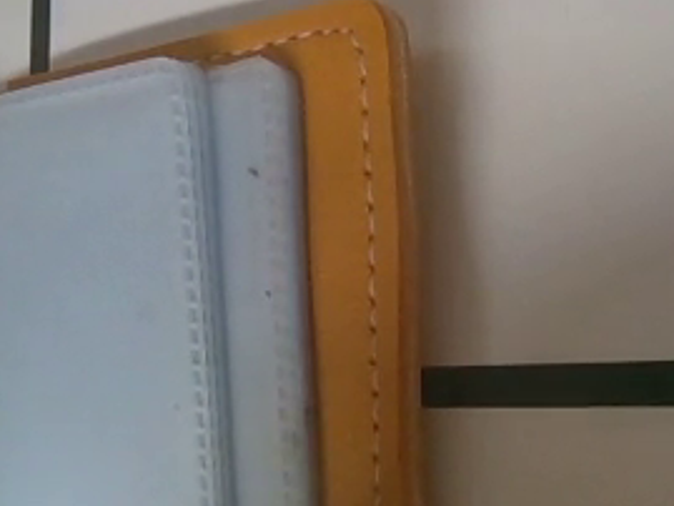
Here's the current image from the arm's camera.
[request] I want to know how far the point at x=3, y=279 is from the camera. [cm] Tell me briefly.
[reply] It's roughly 11.5 centimetres from the lens.
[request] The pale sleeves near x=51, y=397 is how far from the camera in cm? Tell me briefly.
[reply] Maybe 11.0 centimetres.
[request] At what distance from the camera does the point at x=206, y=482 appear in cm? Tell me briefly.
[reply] Roughly 9.7 centimetres.
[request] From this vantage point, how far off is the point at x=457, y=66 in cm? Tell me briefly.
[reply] It's about 10.0 centimetres away.
